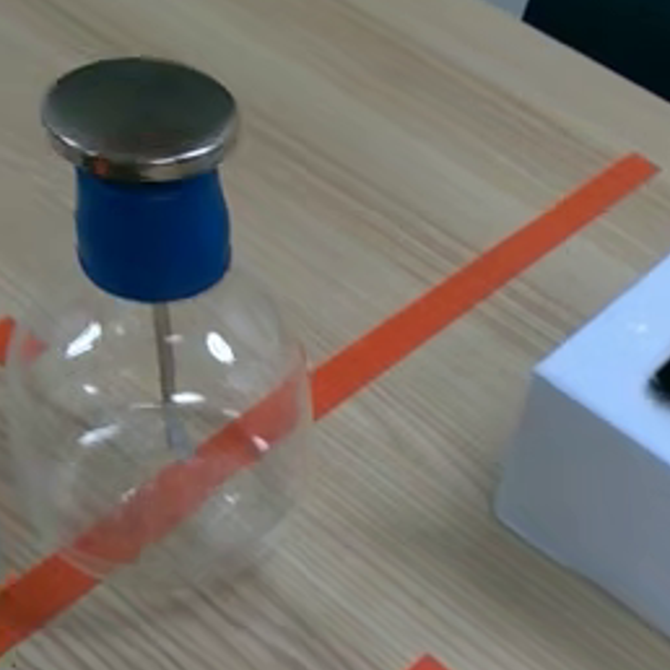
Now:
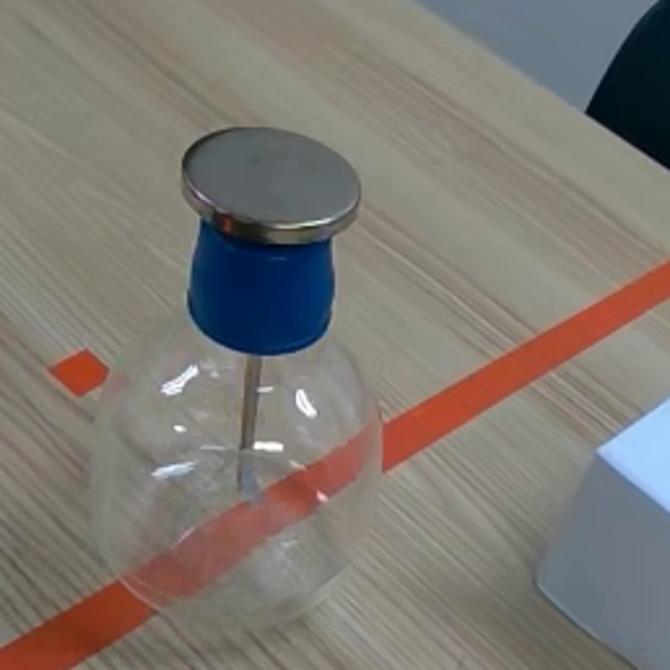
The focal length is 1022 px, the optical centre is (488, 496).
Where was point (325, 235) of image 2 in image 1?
[208, 166]
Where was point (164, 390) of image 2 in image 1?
[71, 350]
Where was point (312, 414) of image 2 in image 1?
[230, 360]
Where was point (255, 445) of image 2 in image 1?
[175, 398]
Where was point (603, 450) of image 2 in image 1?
[543, 366]
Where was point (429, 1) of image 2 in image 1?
out of view
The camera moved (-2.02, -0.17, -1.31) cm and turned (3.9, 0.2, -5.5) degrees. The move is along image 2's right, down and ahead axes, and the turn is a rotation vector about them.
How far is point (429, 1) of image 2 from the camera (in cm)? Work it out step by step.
In image 1: out of view, so can't triangulate
Depth by eye ≈ 131.9 cm
